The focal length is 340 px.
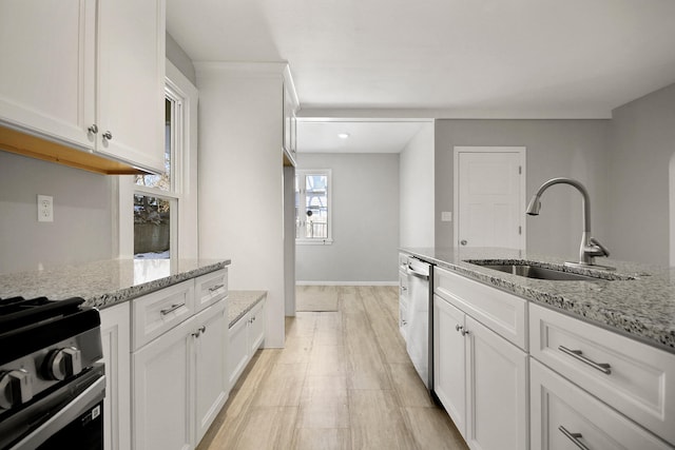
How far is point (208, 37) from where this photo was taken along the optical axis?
8.70 ft

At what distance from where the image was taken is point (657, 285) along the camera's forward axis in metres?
0.99

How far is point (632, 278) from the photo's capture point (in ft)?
3.93

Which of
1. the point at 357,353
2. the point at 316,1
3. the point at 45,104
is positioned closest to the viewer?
the point at 45,104

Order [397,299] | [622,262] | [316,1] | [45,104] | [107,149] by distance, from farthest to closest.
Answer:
[397,299] > [316,1] > [622,262] > [107,149] > [45,104]

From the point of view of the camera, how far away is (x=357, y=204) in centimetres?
655

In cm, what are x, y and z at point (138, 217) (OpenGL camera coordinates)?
(-134, 5, -231)

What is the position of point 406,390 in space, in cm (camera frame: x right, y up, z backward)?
(45, -109, -226)

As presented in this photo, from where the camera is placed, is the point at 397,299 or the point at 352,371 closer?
the point at 352,371

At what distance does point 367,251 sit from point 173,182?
14.1 feet

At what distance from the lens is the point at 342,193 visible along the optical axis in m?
6.54

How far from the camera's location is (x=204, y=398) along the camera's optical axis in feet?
5.20

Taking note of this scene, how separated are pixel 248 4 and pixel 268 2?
14cm

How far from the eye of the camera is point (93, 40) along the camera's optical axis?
4.20ft

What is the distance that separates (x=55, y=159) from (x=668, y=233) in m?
5.18

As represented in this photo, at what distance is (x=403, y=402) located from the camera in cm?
211

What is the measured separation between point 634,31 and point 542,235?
247 cm

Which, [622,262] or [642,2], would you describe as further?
[642,2]

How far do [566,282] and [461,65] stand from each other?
2.74 m

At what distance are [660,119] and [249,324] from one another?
465cm

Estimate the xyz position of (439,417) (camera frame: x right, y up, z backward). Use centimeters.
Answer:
(57, -109, -194)

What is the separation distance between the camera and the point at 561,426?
87cm

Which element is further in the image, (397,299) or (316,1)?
(397,299)
